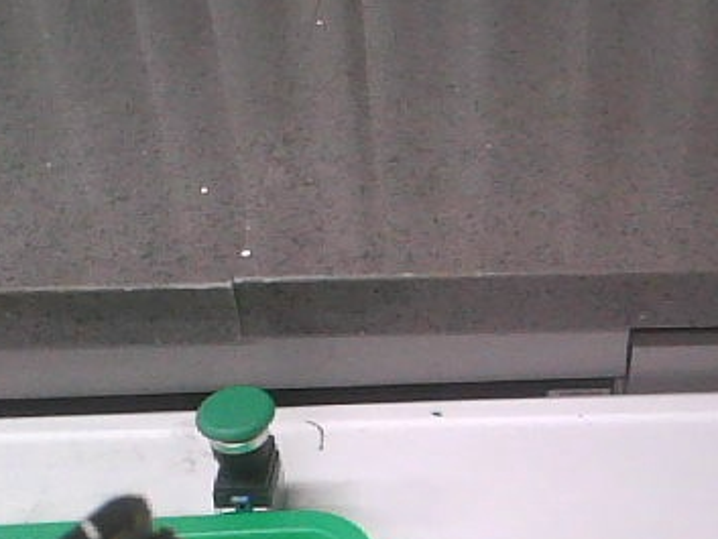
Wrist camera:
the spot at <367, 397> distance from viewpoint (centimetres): 62.2
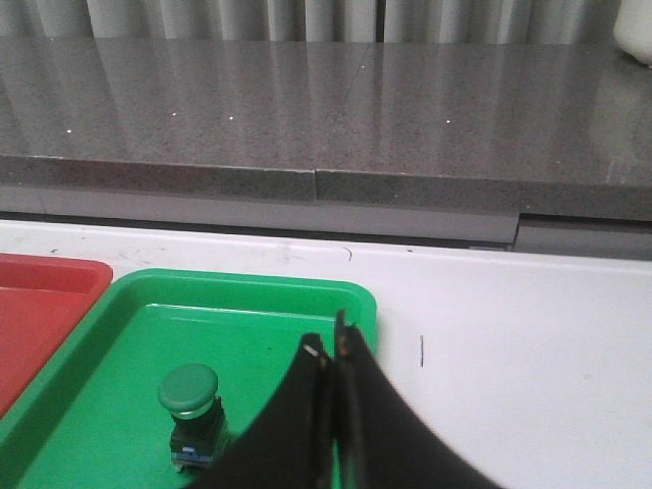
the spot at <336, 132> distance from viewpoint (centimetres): 64.7
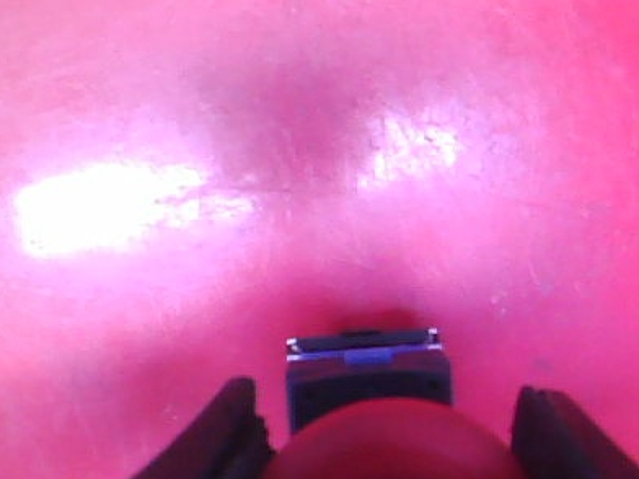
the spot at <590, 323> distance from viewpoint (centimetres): 17.3
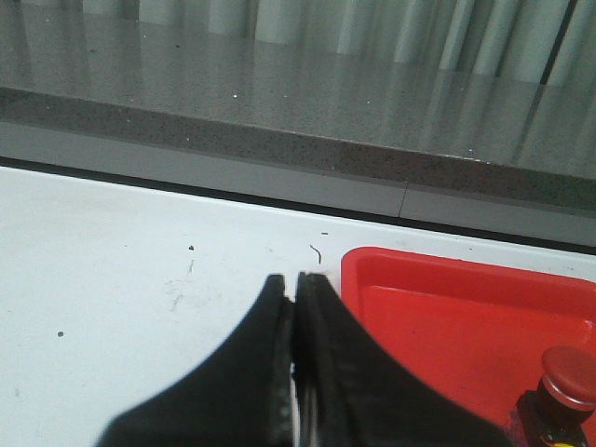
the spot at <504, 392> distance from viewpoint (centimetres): 33.4
